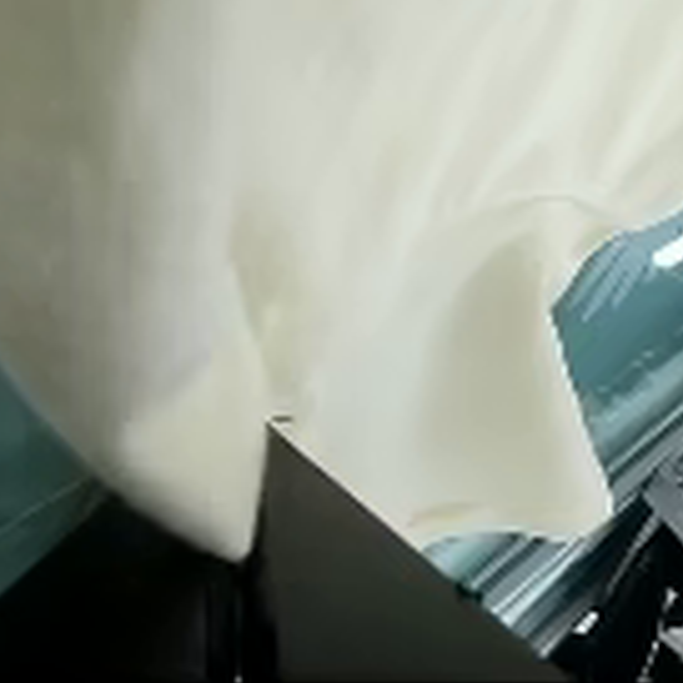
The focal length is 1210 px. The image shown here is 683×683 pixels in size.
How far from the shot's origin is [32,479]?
7.26 inches

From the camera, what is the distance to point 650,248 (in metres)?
0.359

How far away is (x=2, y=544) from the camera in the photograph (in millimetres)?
189

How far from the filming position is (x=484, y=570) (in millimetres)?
444

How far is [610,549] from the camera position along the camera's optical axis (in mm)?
582

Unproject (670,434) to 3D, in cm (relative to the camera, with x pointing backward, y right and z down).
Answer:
(-52.8, 14.0, 3.9)

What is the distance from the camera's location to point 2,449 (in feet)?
0.570

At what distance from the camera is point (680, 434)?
0.534m

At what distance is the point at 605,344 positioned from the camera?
1.264 ft

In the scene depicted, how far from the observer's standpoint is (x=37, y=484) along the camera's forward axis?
18.7 cm
